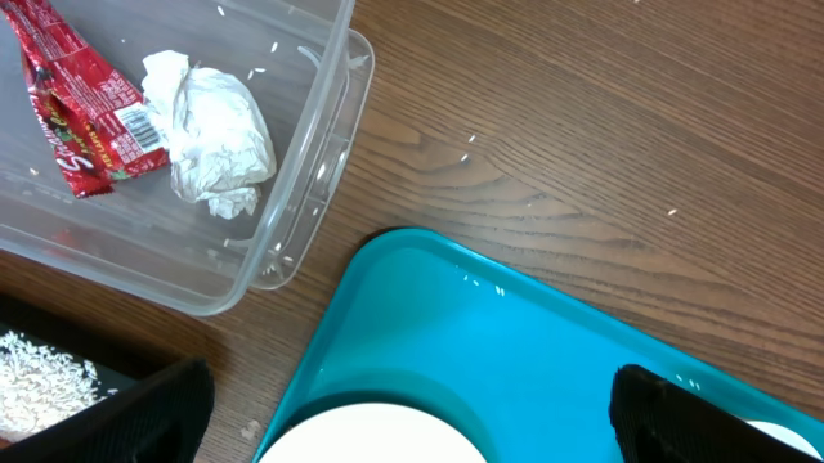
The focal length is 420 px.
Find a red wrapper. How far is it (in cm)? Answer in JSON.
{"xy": [77, 109], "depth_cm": 25.3}
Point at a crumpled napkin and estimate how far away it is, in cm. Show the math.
Location: (211, 129)
Endpoints: (183, 54), (239, 214)
Size in pixels = √((239 - 183)² + (214 - 54)²) = 170 px
Physical size ≈ 10.3 cm
Depth = focal length · physical size / size in pixels = 420 · 10.3 / 170 = 25.4 cm
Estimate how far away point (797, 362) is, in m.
0.324
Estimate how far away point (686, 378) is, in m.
0.315
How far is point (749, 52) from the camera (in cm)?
31.3
